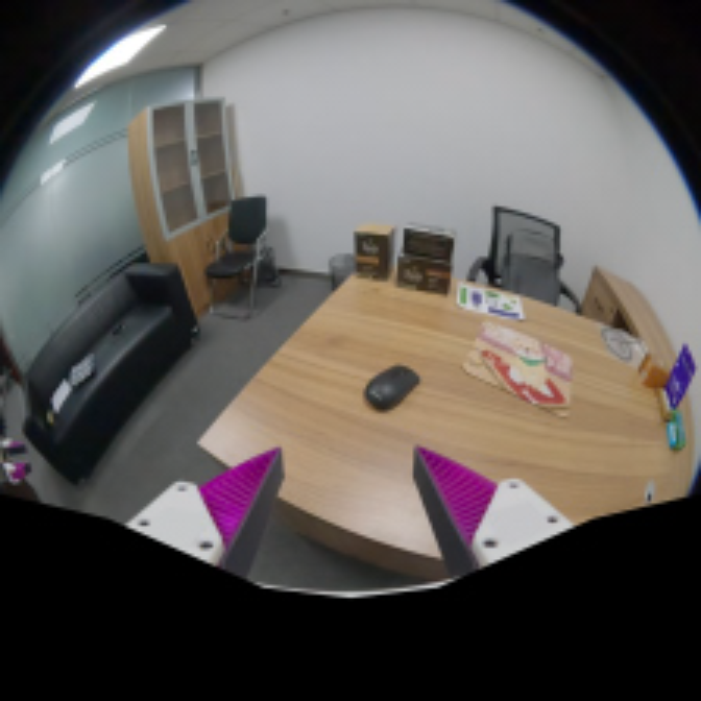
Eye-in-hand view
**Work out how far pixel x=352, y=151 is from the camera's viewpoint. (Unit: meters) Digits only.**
1.537

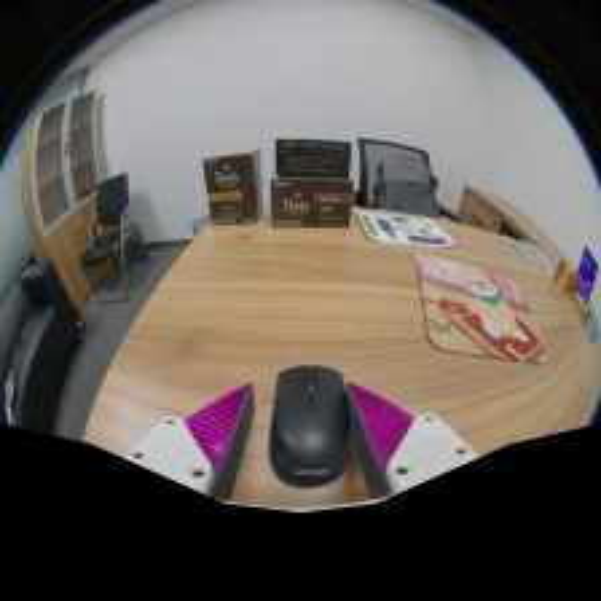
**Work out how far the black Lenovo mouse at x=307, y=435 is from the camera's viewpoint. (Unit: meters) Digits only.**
0.120

